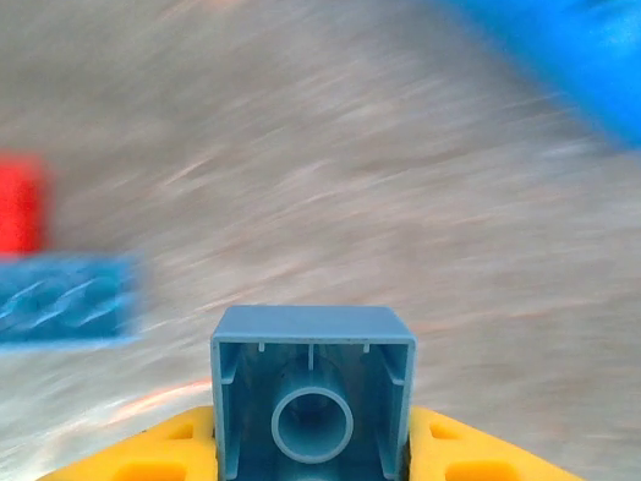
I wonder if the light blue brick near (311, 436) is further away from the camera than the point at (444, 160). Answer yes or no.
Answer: No.
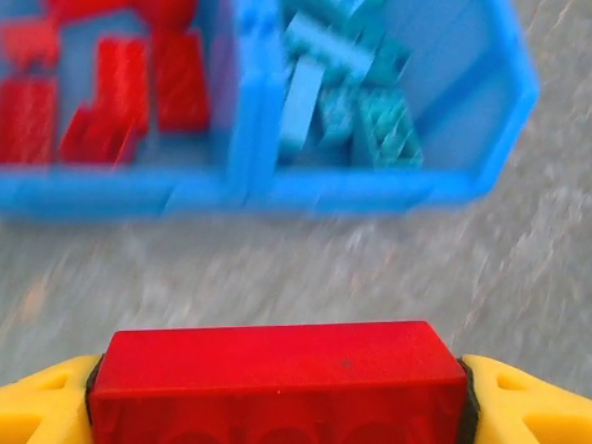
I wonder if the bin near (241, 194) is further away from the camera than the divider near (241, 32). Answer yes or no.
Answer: Yes.
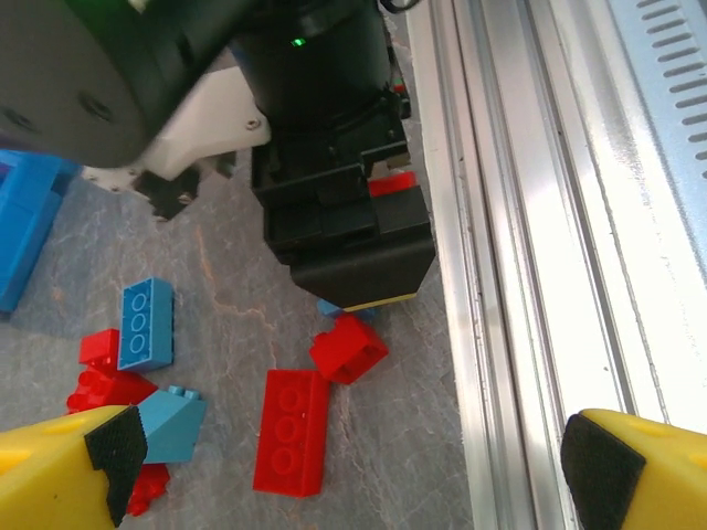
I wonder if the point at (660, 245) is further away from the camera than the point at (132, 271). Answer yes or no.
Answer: No.
